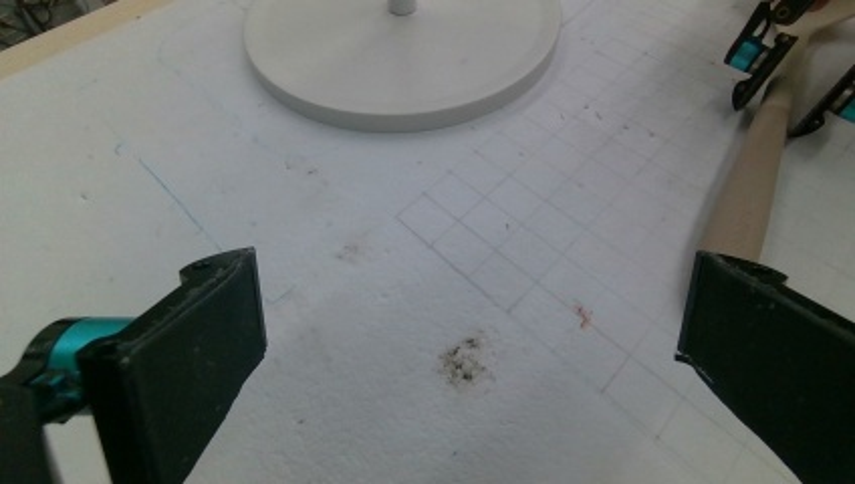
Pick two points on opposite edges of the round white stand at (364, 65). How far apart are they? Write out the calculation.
Physical size ~ 18.2 cm
Opposite edges: (253, 65), (547, 65)
Size in pixels = 547 - 253 = 294 px
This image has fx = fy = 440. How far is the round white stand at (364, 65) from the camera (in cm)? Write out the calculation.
Depth = focal length * physical size / size in pixels = 440 * 18.2 / 294 = 27.2 cm
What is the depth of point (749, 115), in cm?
25.0
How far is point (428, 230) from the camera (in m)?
0.22
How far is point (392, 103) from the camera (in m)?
0.25
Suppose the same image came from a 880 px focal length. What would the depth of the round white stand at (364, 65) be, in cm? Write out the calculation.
Depth = focal length * physical size / size in pixels = 880 * 18.2 / 294 = 54.5 cm
